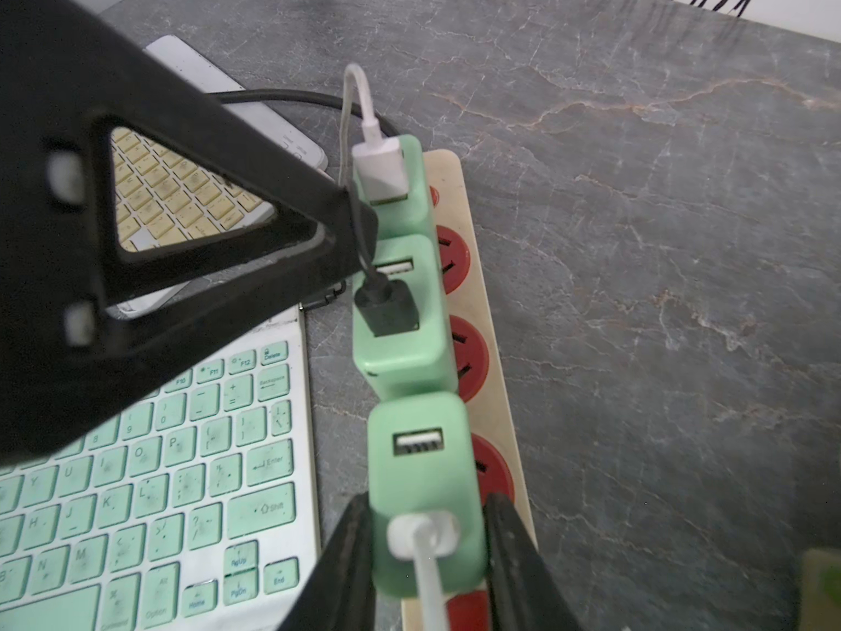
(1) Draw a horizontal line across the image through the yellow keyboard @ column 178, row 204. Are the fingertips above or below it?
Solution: below
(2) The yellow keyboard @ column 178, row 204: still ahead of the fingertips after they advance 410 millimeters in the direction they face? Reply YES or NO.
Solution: NO
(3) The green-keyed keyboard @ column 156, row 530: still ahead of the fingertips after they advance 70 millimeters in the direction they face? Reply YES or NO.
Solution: NO
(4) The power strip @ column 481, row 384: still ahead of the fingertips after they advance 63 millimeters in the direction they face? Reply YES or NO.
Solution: NO
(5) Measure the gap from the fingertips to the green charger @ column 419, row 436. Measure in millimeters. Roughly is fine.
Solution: 21 millimeters
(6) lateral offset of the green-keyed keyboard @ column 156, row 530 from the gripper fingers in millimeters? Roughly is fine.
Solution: 116 millimeters to the left
